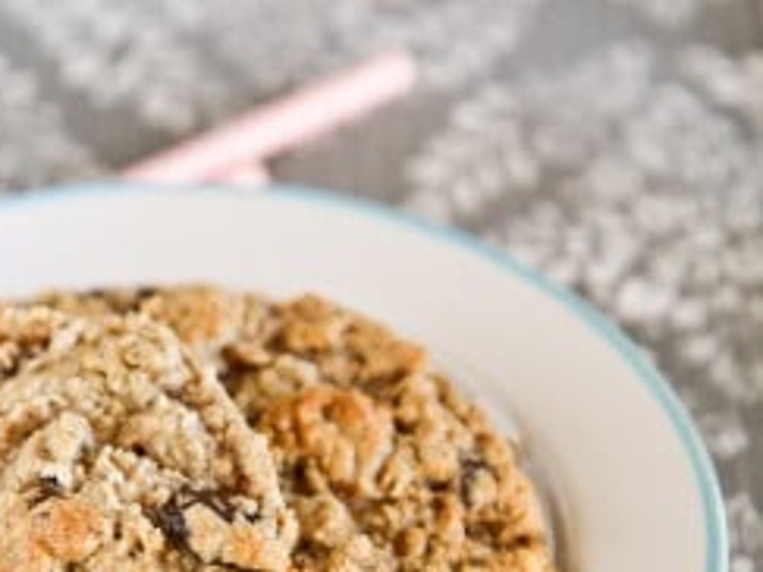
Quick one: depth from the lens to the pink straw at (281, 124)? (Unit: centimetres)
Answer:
58.3 cm
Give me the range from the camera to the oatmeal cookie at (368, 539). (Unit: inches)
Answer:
17.1 in
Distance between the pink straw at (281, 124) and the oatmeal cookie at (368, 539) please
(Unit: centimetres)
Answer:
16.7 cm
